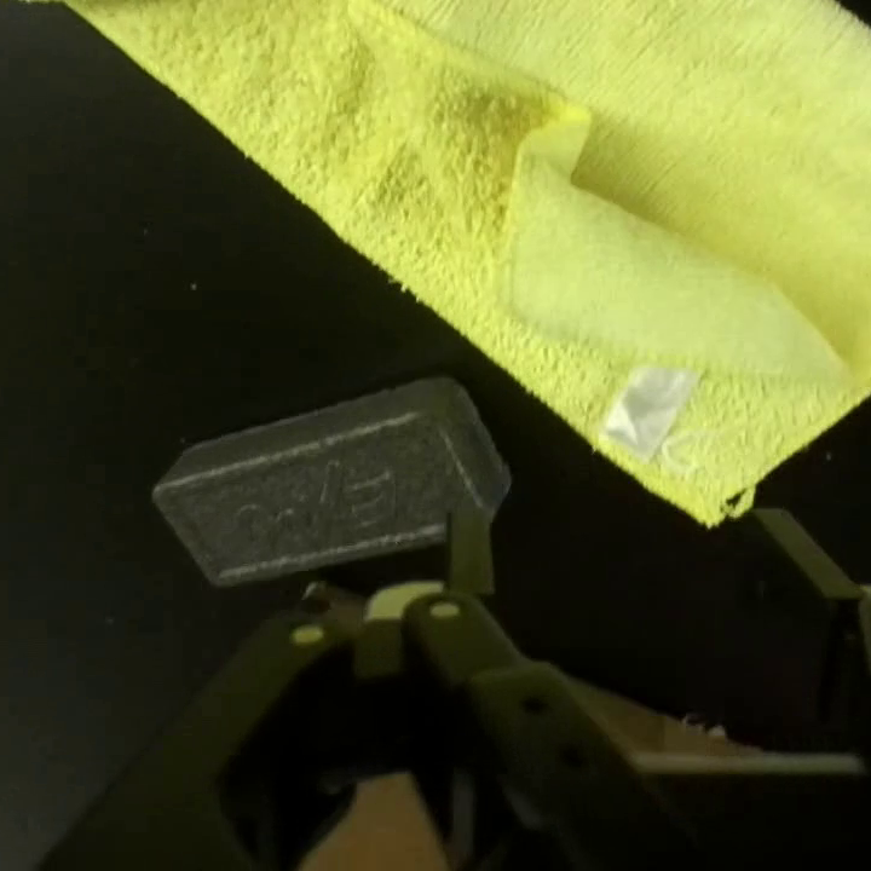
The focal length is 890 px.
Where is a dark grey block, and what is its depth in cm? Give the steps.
Pixel: (333, 490)
Opposite edges: (310, 412), (352, 559)
Apparent size = √((352 - 310)² + (559 - 412)²) = 153 px
Real size ≈ 5.6 cm
Distance = focal length × real size / apparent size = 890 × 5.6 / 153 = 32.6 cm
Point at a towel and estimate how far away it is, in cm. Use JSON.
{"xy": [768, 206], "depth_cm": 24.2}
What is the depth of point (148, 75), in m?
0.282
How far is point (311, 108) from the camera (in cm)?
27.4
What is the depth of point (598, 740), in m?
0.091
